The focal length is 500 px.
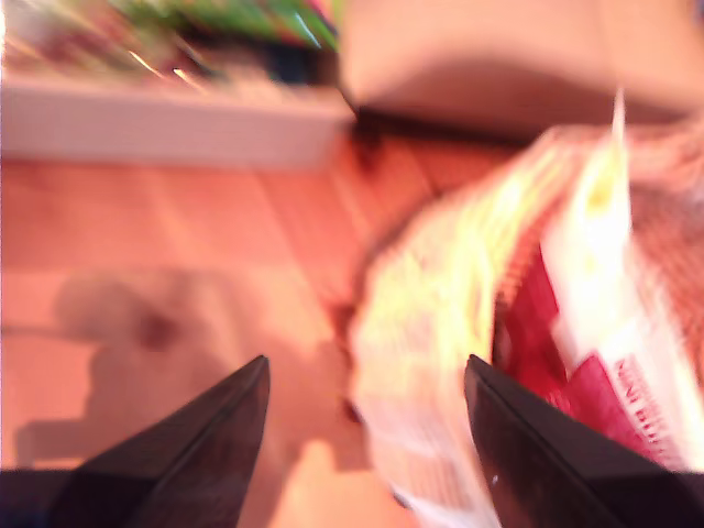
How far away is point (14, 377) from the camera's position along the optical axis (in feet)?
0.703

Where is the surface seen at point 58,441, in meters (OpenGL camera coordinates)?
(-0.127, -0.074, -0.212)

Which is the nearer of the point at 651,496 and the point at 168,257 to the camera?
the point at 651,496

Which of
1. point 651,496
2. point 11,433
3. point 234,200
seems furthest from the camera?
point 234,200

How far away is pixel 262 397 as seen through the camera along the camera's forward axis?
12.1 cm

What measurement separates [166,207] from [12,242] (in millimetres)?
69

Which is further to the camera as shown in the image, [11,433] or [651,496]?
[11,433]

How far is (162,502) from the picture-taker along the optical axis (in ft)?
0.247

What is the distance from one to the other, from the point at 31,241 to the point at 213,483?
0.635 feet

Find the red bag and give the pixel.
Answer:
[572, 363]

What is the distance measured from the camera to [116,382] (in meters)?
0.224

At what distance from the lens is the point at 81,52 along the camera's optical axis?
220 millimetres

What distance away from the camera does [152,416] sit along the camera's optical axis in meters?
0.224

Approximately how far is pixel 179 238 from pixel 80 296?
0.051 metres

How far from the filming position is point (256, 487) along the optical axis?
0.746 ft

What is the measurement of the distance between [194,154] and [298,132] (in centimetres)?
5.6

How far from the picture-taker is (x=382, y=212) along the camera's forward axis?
0.285 m

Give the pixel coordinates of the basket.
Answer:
(440, 319)

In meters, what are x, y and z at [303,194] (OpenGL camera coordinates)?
(-0.031, 0.040, -0.275)
